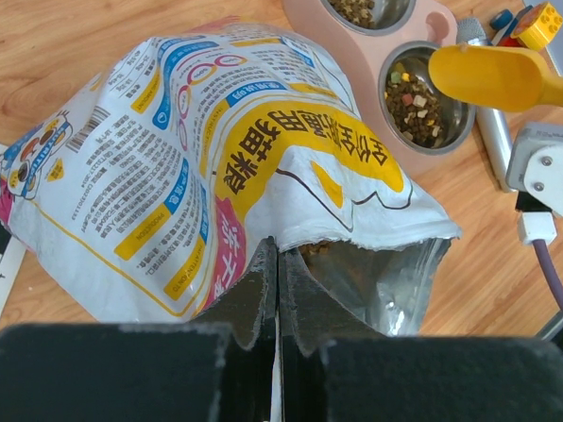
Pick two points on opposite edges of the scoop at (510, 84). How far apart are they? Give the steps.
Real span ≈ 5.7 cm
Endpoints: (509, 110), (513, 48)
Span in pixels = √((513 - 509)² + (110 - 48)²) = 62 px
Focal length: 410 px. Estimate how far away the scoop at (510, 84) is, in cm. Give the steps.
Distance = focal length × real span / span in pixels = 410 × 5.7 / 62 = 37.7 cm
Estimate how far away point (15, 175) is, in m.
0.280
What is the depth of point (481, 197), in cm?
54.7
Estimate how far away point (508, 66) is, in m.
0.380
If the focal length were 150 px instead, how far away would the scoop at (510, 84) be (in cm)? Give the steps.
Distance = focal length × real span / span in pixels = 150 × 5.7 / 62 = 13.8 cm
